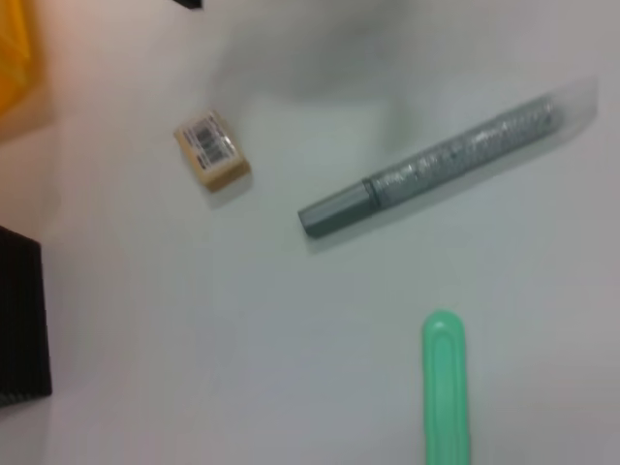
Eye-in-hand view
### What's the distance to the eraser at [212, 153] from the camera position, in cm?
Its depth is about 26.4 cm.

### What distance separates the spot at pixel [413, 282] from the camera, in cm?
Roughly 24.2 cm from the viewpoint.

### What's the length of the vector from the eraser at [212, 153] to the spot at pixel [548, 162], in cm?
14.3 cm

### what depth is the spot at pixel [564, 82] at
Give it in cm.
It's 25.5 cm away.

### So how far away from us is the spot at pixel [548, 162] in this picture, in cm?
Somewhere near 24.6 cm.

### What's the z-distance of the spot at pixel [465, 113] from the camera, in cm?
26.0 cm or so.

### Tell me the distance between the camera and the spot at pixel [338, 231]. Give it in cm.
I'd say 25.5 cm.

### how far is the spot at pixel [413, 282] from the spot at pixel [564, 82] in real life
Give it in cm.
Just about 10.9 cm.

